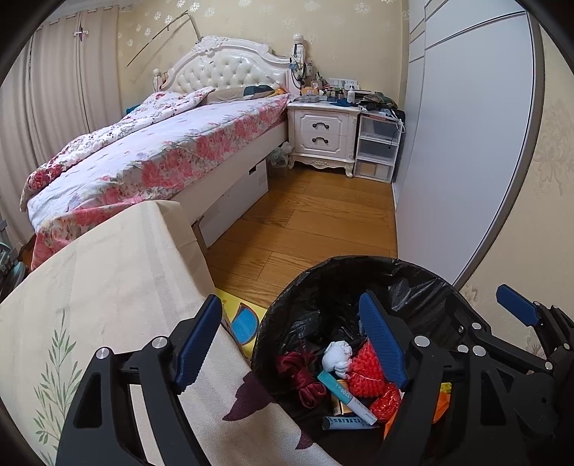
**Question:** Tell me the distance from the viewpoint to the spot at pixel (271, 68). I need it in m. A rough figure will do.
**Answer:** 1.52 m

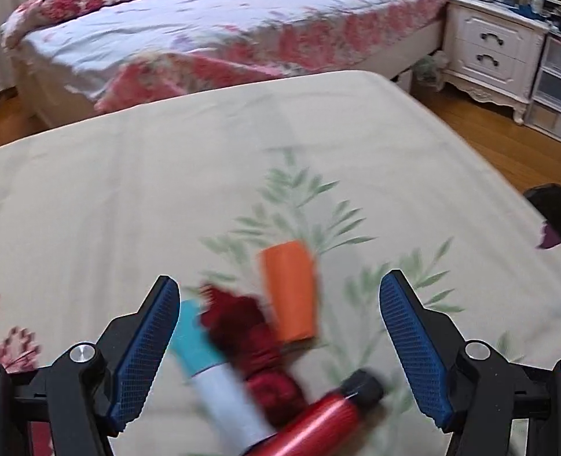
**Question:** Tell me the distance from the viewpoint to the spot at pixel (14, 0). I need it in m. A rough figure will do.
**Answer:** 1.60 m

